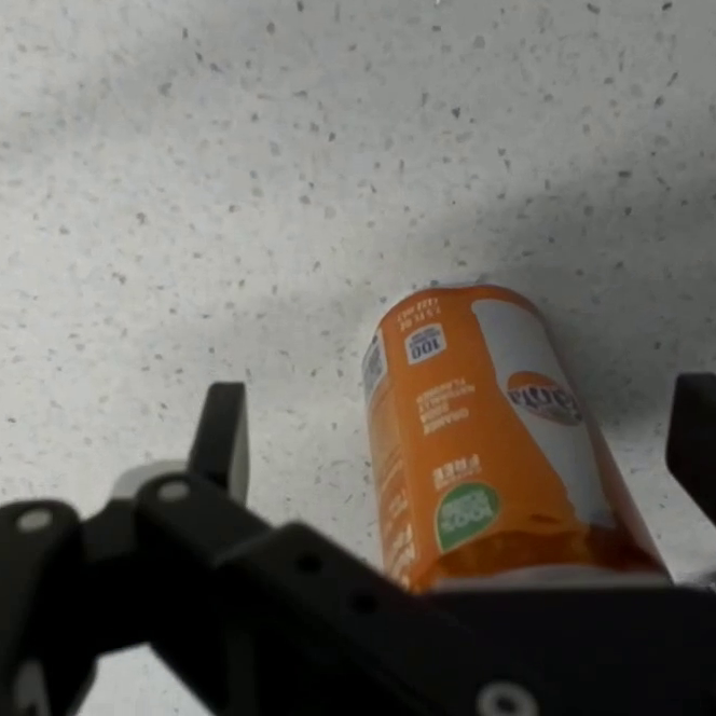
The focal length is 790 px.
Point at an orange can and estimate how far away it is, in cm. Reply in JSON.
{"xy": [501, 493], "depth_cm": 15.4}
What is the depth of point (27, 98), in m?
0.198
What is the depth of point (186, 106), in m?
0.199
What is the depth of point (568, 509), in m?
0.150
